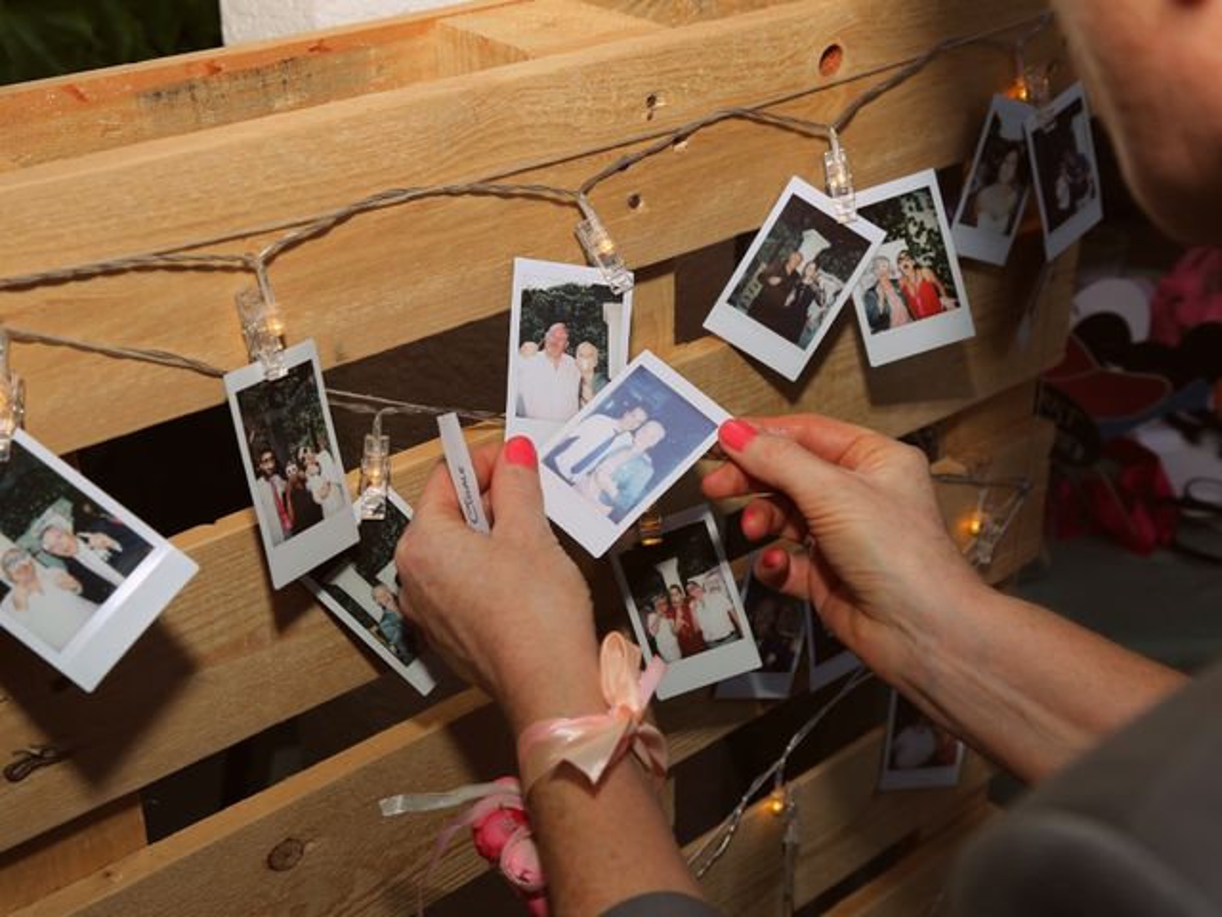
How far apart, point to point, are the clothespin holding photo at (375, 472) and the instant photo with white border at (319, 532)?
3.6cm
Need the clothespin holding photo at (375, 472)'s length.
3.9cm
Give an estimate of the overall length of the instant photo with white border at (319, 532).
7.9cm
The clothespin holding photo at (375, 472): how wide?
1.0cm
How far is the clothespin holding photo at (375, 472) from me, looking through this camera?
84.7cm
